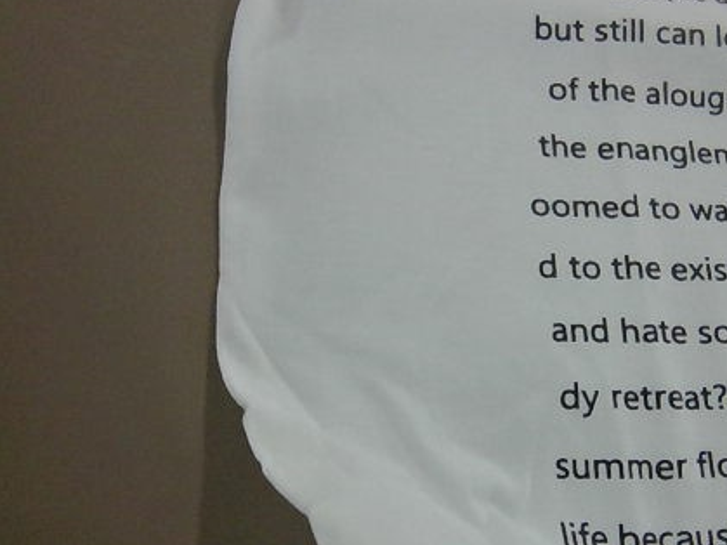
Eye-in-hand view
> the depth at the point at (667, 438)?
about 260 mm
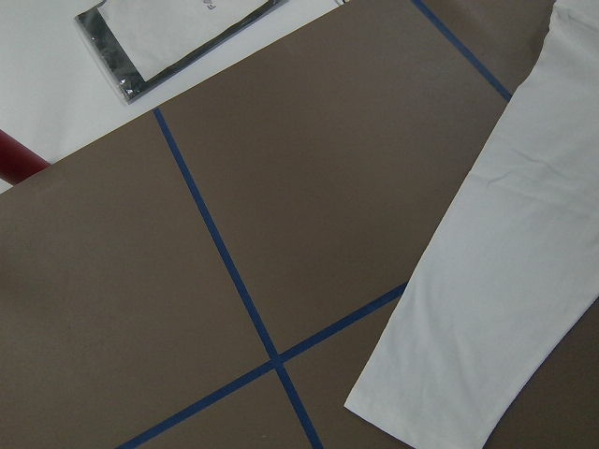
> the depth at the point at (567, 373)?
about 423 mm
